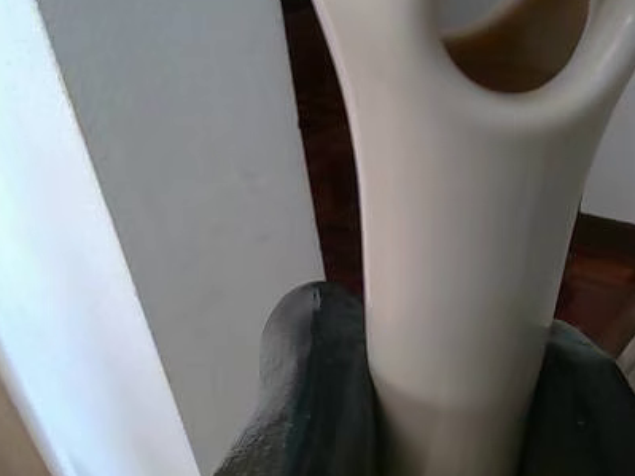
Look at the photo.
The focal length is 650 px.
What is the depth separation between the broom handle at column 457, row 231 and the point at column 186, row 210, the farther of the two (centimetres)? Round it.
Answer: 37 centimeters
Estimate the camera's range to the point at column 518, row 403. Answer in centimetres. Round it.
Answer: 7 centimeters
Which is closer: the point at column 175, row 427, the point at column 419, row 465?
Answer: the point at column 419, row 465
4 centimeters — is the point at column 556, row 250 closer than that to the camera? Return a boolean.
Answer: false
